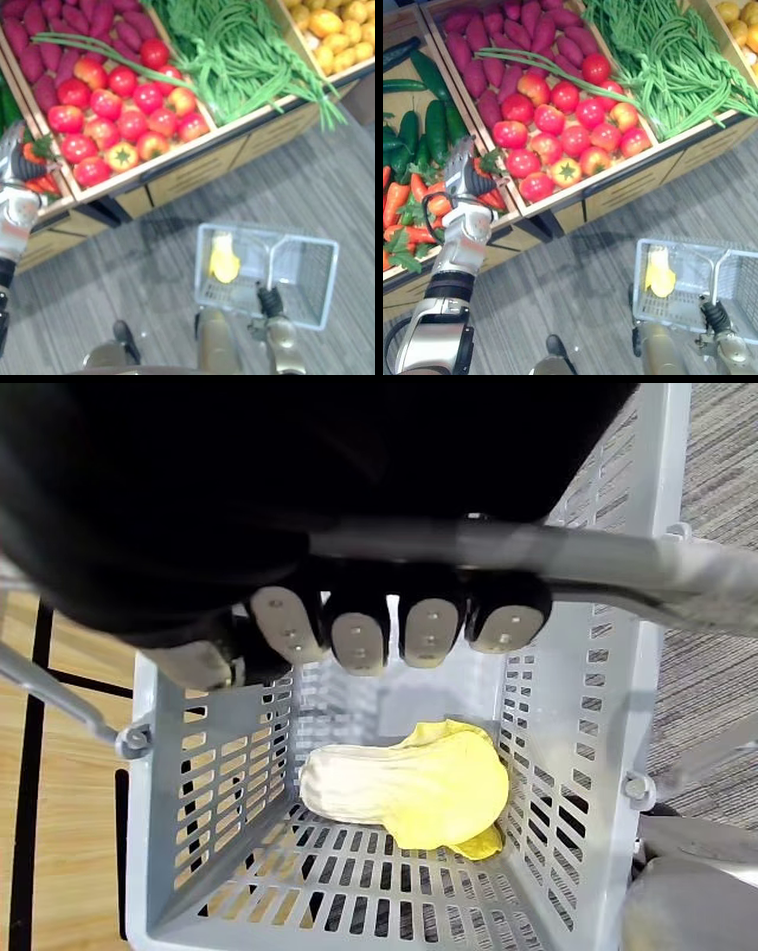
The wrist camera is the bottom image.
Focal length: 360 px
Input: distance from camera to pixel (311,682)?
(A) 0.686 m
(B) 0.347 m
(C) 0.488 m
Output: B
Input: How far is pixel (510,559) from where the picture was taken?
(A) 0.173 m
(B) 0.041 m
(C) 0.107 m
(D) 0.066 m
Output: D
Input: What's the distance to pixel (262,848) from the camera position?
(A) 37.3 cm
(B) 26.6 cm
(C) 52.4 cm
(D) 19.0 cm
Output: B
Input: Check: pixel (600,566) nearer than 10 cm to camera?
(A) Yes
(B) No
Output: A
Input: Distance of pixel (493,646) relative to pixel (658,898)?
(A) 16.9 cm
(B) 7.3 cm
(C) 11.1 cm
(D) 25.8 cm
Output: C
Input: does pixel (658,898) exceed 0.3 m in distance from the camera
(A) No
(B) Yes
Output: A
